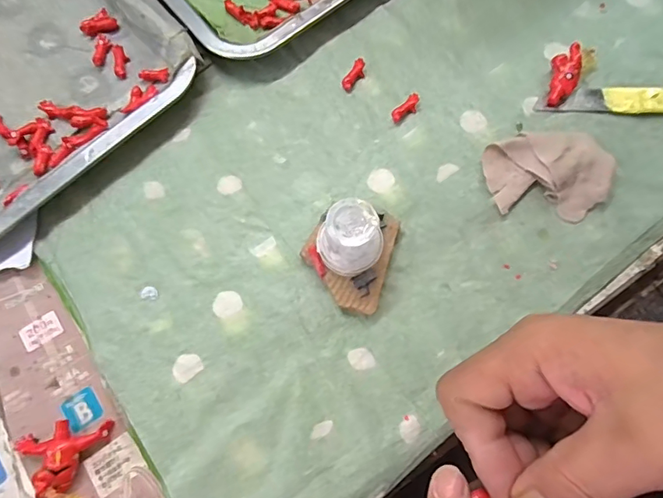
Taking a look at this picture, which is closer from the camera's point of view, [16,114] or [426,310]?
[426,310]

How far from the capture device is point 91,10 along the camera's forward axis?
13.56 inches

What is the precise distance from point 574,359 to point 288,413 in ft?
0.510

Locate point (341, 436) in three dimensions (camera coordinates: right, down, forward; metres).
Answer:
(0.006, 0.106, 0.261)

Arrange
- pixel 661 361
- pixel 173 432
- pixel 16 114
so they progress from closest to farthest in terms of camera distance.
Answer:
1. pixel 661 361
2. pixel 173 432
3. pixel 16 114

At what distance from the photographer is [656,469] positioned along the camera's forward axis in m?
0.147

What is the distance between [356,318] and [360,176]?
0.308 feet

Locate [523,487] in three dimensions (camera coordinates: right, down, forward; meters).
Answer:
(0.077, 0.095, 0.184)

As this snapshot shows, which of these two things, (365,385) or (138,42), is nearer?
(365,385)

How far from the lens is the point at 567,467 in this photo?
0.168 m

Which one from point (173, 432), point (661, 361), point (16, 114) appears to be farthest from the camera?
point (16, 114)

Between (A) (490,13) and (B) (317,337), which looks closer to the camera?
(B) (317,337)

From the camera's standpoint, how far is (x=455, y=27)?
33.8cm

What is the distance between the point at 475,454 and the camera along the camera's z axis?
0.193 metres

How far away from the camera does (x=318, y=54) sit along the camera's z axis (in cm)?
33.2

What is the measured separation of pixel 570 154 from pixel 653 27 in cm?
13.6

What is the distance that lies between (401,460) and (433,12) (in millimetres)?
307

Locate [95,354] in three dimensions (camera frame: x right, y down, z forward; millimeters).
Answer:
(-139, 62, 273)

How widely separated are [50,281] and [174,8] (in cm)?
20.1

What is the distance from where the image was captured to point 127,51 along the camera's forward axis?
335 mm

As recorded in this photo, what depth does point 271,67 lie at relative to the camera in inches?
13.08

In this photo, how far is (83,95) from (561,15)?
1.145ft

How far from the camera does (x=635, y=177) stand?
0.303 metres
